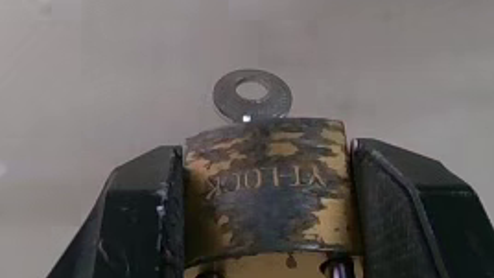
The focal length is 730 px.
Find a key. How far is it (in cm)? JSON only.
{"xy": [251, 96], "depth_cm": 11.9}
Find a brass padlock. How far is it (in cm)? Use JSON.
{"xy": [270, 203], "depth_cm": 9.2}
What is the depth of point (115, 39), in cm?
28.2
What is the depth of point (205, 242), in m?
0.092
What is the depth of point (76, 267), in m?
0.072
